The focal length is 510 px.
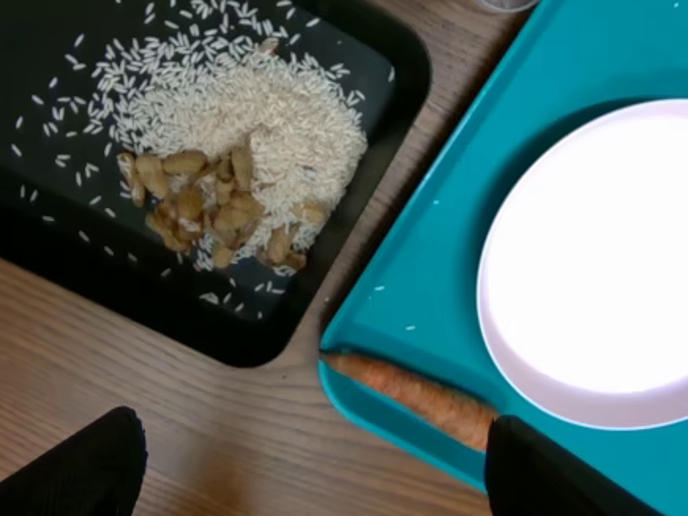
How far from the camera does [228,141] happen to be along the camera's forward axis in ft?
0.870

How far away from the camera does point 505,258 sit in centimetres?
28.9

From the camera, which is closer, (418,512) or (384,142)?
(384,142)

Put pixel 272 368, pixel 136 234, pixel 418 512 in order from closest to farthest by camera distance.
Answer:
pixel 136 234
pixel 272 368
pixel 418 512

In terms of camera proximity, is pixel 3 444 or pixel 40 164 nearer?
pixel 40 164

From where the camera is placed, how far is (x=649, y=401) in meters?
0.323

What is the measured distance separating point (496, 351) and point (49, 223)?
10.25 inches

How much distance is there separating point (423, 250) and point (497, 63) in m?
0.106

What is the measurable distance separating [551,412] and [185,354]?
220 millimetres

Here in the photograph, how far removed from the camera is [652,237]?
0.291 metres

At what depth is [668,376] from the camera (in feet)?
1.057

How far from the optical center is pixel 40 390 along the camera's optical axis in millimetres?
310

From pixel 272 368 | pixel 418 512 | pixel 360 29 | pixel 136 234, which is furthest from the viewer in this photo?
pixel 418 512

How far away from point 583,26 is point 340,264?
0.177 m

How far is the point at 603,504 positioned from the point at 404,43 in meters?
0.217

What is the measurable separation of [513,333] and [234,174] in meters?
0.181

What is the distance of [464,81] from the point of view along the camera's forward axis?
272mm

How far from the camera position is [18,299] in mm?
292

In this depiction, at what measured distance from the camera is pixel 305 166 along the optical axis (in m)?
0.264

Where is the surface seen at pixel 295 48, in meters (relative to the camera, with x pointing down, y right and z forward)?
(-0.107, -0.025, 0.259)

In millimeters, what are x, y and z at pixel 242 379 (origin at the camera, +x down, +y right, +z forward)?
(75, -63, 315)

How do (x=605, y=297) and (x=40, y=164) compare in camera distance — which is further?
(x=605, y=297)

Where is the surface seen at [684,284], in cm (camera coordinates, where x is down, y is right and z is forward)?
(1.5, 19.4, 30.1)
